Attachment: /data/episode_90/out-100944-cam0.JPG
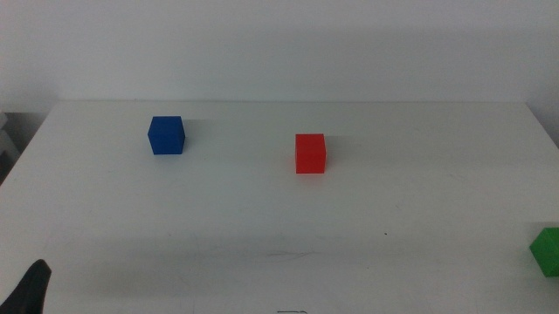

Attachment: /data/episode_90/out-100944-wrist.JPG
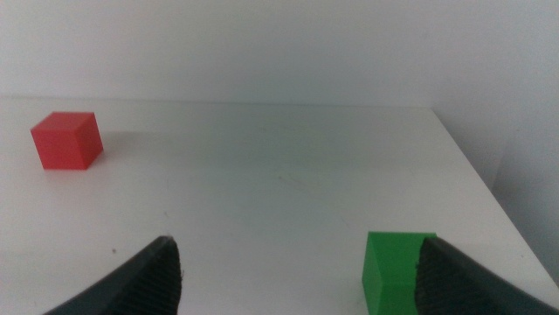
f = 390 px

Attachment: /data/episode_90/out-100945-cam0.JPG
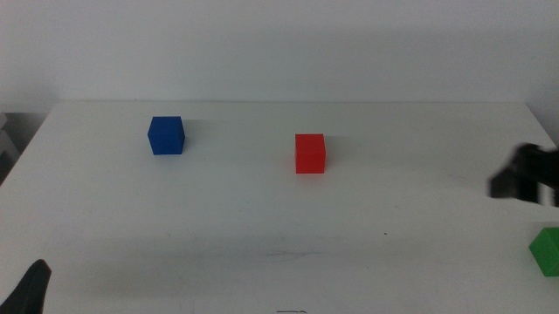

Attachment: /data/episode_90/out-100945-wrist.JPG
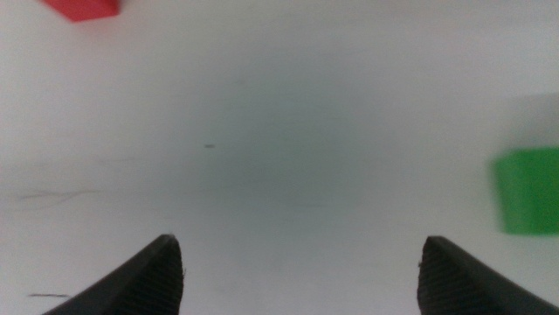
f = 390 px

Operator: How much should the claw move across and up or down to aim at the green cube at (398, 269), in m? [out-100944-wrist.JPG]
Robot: 0.070 m to the right, 0.082 m down
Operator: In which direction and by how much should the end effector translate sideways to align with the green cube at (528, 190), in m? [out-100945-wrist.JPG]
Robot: 0.134 m to the right
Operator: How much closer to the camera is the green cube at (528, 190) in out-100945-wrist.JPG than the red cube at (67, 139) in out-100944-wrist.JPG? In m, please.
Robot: 0.219 m
